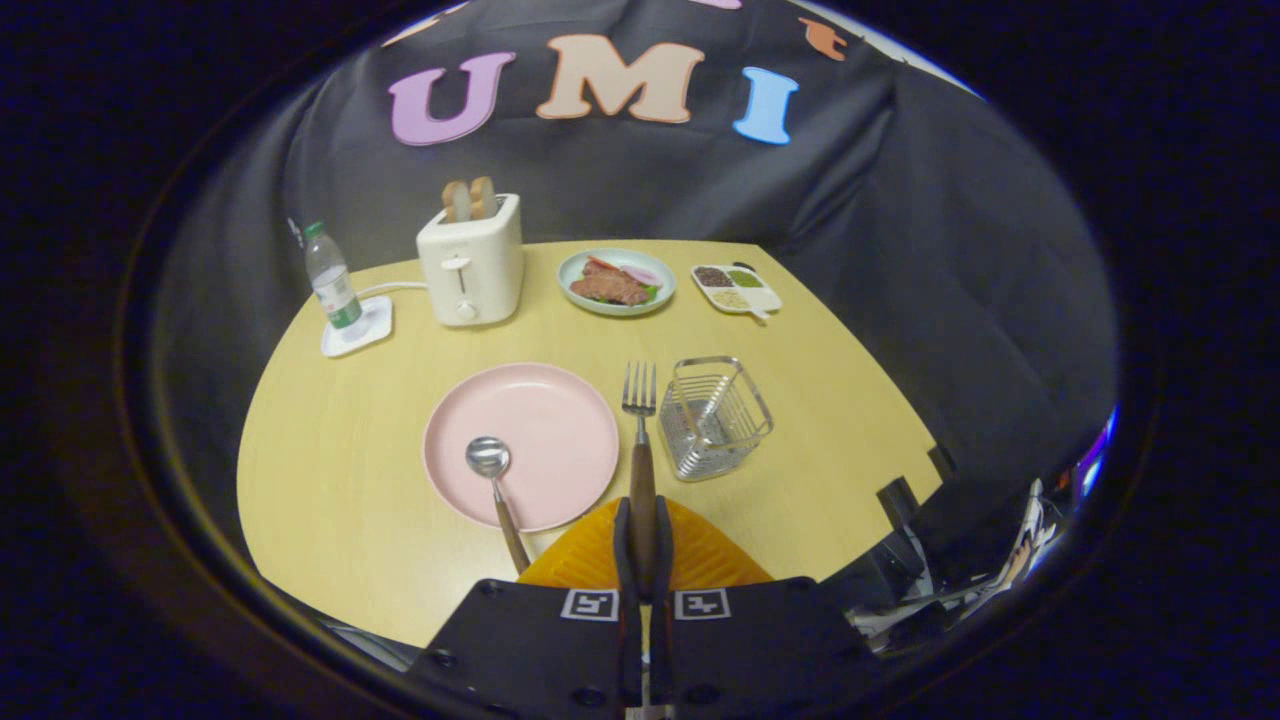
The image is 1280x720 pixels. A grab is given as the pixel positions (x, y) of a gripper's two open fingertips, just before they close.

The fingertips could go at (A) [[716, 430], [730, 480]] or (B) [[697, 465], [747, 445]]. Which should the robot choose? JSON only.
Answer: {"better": "A", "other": "finger_hits_object"}

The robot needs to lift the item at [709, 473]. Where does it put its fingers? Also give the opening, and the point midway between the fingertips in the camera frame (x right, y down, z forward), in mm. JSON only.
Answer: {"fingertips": [[661, 398], [747, 397]], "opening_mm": 89, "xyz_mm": [56, 26, 307]}

